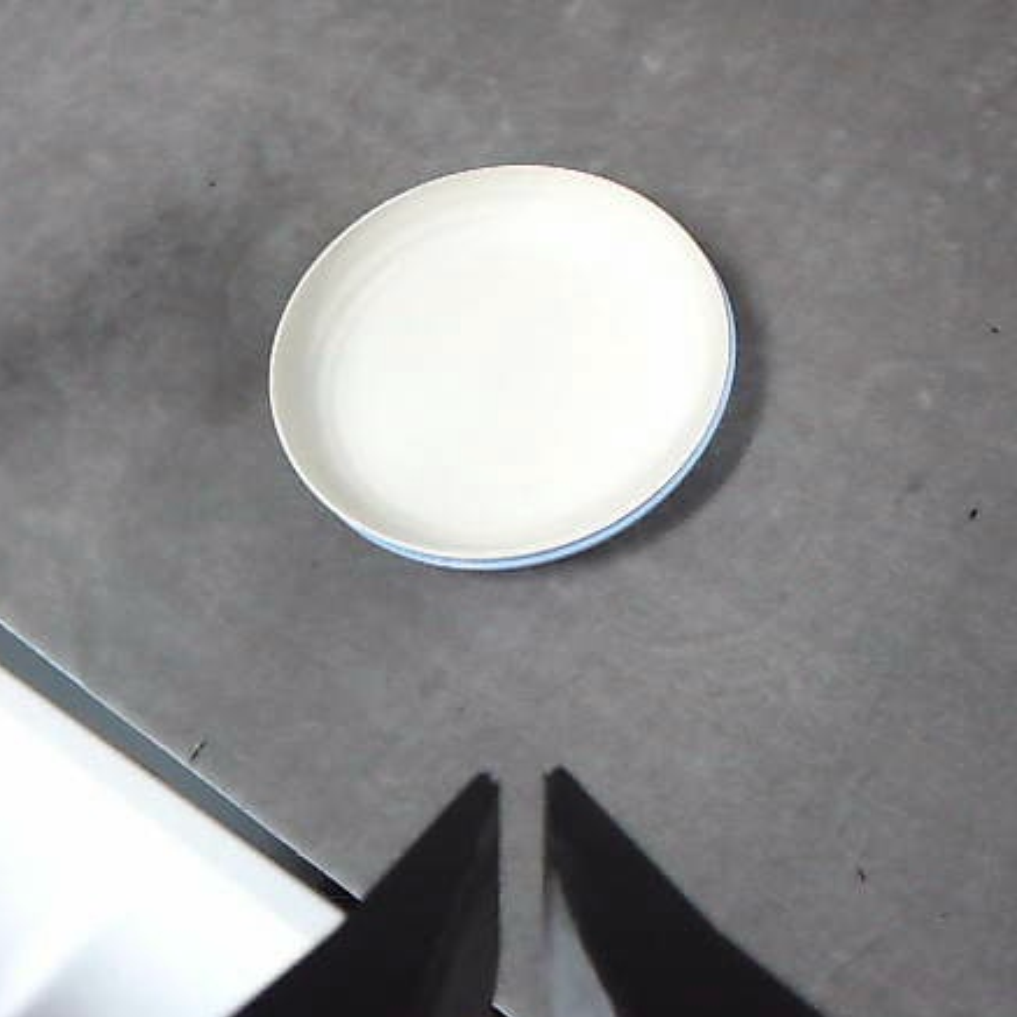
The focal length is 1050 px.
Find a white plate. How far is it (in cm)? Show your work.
Position in the image: (506, 350)
Edge pixels: (313, 492), (691, 240)
Size in the image = √((691 − 313)² + (492 − 240)²) = 454 px
Real size ≈ 19.9 cm
Depth = focal length × real size / size in the image = 1050 × 19.9 / 454 = 46.0 cm
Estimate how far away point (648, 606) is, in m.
0.424
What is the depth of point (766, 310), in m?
0.471
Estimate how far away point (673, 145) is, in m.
0.523
